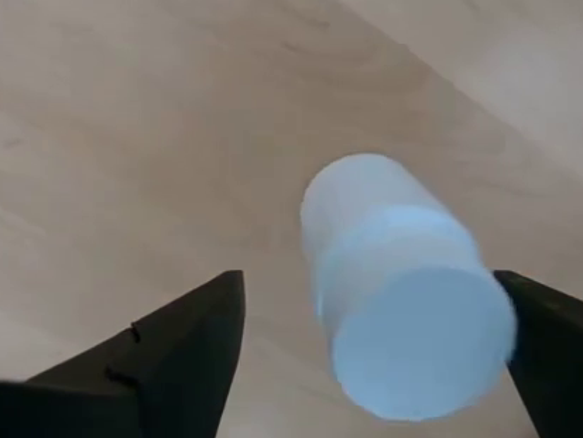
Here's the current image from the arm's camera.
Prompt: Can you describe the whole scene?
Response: A plain white or pale blue cylindrical container with a wide round top is seen from above on a light wood-grained surface. Dark gripper fingers come in from the lower left and lower right, on either side of it. The image is slightly blurry.

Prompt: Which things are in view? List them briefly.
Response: A pale container, gripper fingers, a wood-grained surface

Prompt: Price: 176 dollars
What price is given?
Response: The price given is 176 dollars.

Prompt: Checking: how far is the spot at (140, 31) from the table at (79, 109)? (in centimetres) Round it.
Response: 3 cm

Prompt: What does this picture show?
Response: A pale bottle-like container stands on a light wood-grained surface between two dark gripper fingers.

